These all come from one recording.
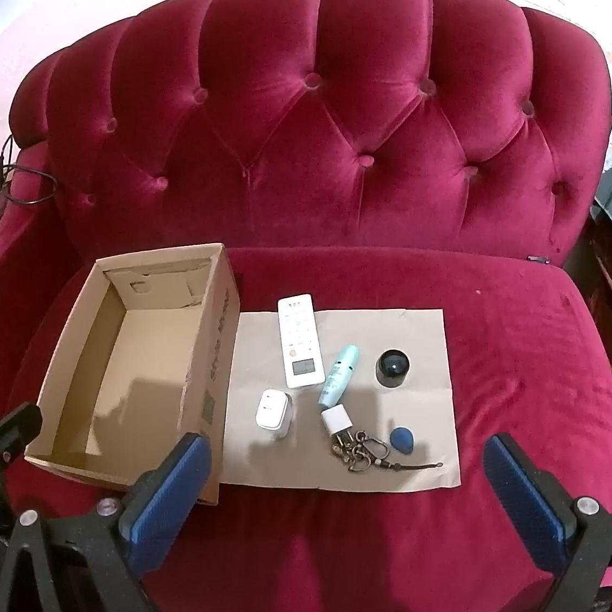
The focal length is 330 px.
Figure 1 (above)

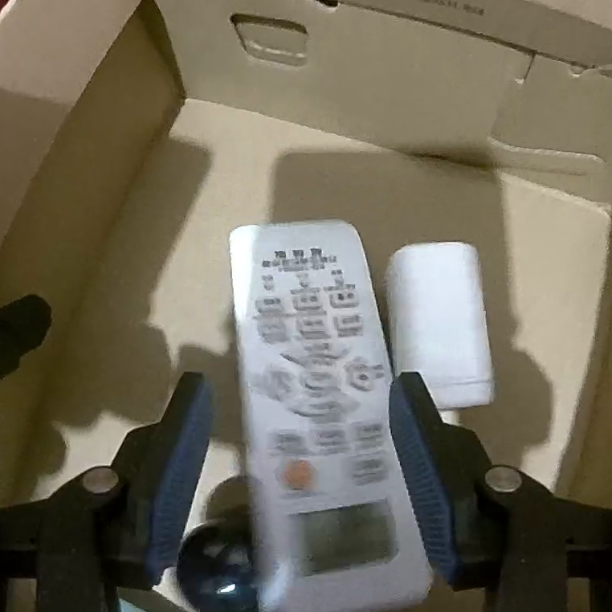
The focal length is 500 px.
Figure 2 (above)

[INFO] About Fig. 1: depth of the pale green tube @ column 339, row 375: 16 in
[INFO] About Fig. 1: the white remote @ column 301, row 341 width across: 2 in
